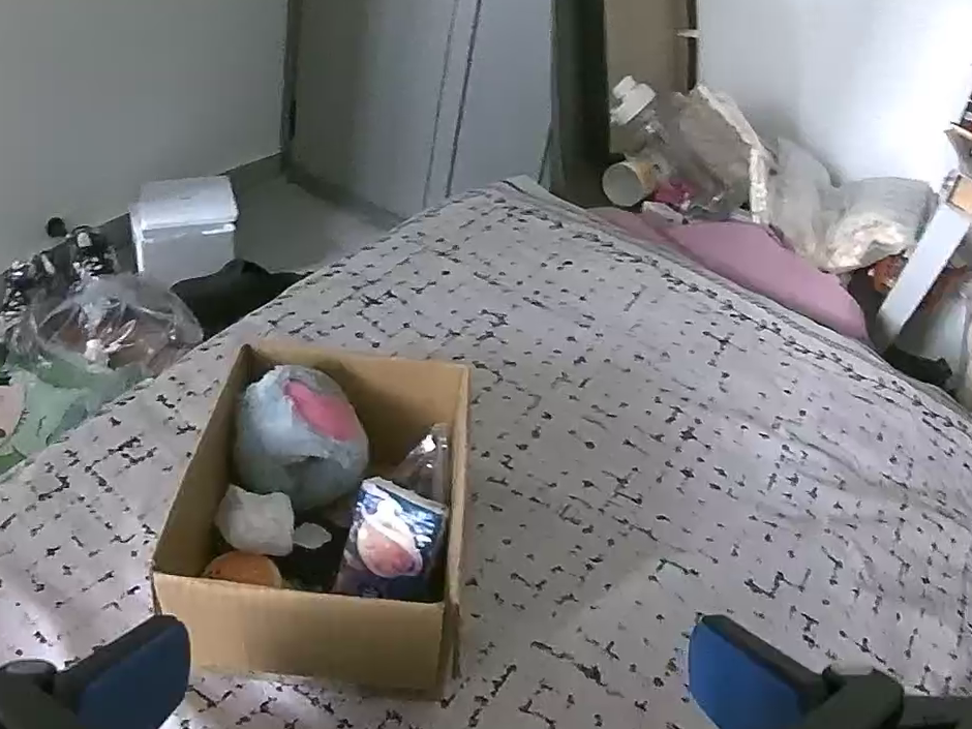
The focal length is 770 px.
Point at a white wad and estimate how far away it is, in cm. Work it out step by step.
Location: (256, 519)
Endpoints: (215, 514), (296, 529)
Span in the image = sqrt((296 - 215)^2 + (529 - 514)^2) = 82 px
Actual span ≈ 5.0 cm
Depth = focal length * actual span / span in the image = 770 * 5.0 / 82 = 47.0 cm
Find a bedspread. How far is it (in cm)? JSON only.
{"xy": [709, 413], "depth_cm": 63.8}
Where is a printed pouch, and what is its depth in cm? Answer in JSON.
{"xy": [393, 539], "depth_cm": 42.5}
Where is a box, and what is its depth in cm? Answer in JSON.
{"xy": [306, 638], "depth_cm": 37.3}
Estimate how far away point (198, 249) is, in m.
1.404
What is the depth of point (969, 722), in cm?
7.1
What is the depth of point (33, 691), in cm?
8.3
